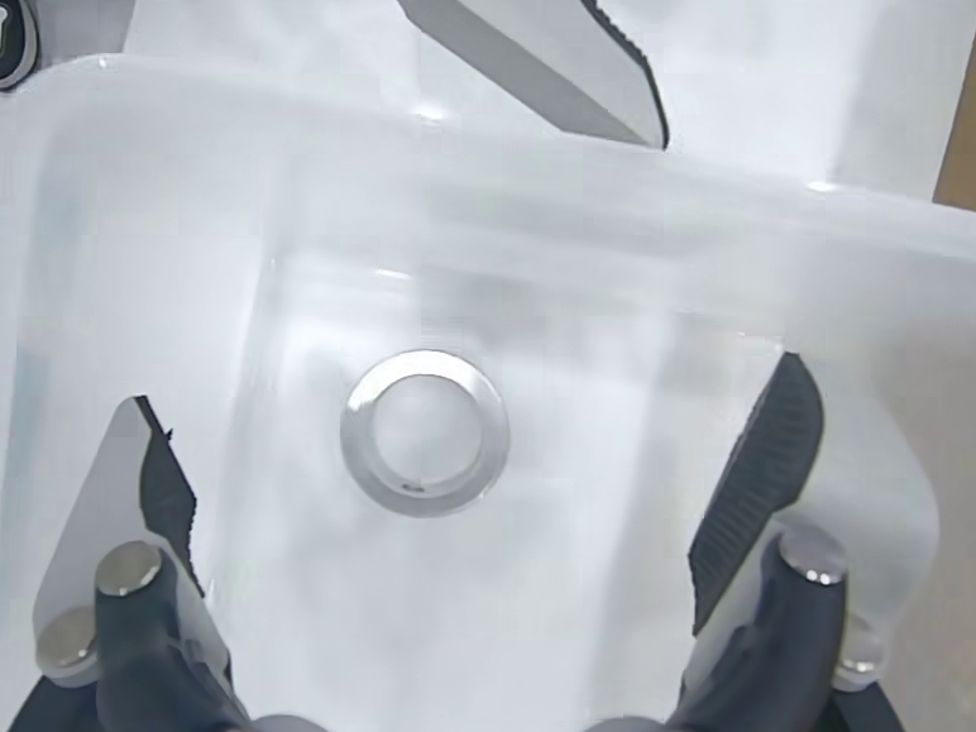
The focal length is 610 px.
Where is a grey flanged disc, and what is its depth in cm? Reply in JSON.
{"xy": [408, 496], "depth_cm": 18.4}
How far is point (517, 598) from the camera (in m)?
0.195
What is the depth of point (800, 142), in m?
0.192
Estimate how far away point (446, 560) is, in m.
0.194
